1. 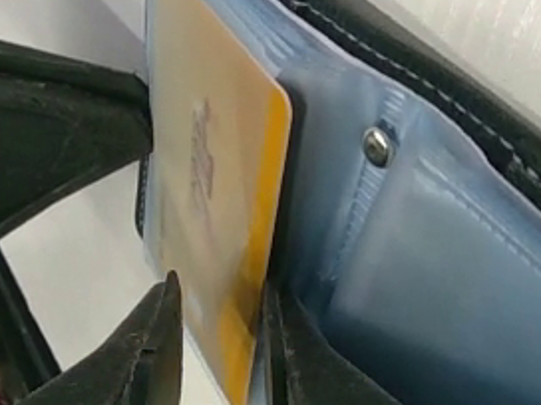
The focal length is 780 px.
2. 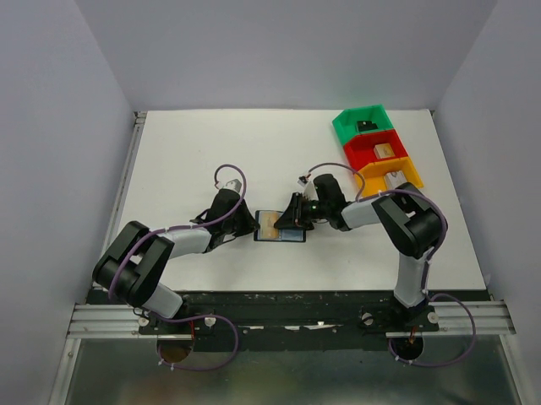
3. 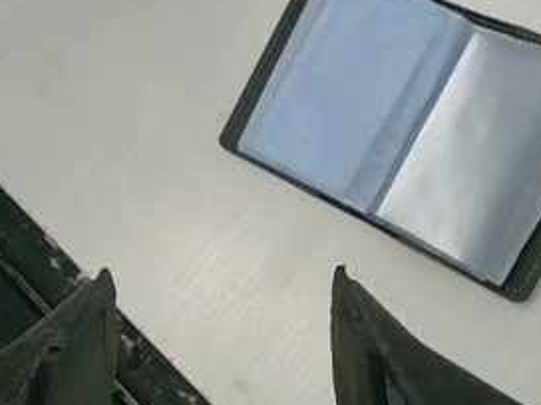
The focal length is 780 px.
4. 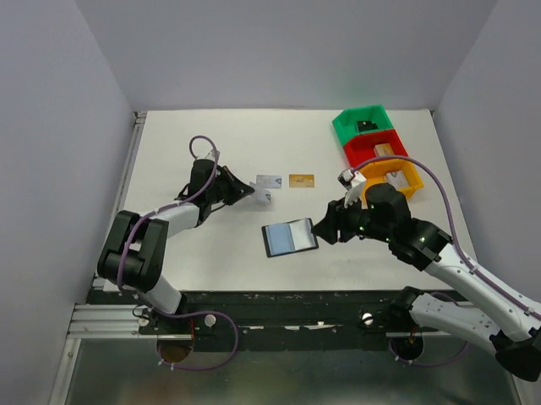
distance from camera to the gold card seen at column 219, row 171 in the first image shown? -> 15.4 centimetres
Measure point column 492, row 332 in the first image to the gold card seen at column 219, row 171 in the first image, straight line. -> 6.9 centimetres
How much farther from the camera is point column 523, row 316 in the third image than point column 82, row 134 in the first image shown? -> 14.7 centimetres
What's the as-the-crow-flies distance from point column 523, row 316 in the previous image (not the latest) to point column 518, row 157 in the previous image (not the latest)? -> 6.5 centimetres
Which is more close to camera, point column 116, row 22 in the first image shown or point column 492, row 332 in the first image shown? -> Point column 492, row 332 in the first image shown
